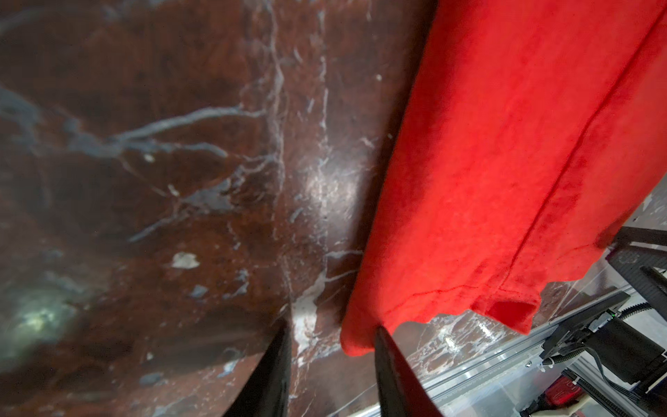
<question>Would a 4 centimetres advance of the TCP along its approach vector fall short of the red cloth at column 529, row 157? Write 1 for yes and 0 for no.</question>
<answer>0</answer>
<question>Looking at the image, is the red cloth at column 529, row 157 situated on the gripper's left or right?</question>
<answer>Hmm, right.</answer>
